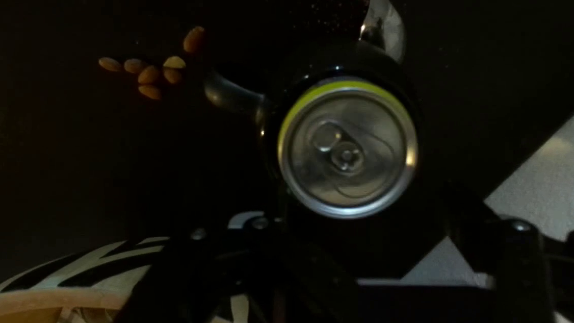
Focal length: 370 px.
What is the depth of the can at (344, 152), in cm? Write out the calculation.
Real span ≈ 7.6 cm
Opposite edges: (301, 203), (394, 94)
Span in pixels = sqrt((394 - 301)^2 + (203 - 94)^2) = 143 px
Distance from the camera = focal length * real span / span in pixels = 370 * 7.6 / 143 = 19.7 cm
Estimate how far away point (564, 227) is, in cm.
26.0
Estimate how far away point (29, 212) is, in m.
0.356
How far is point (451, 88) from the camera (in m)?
0.292
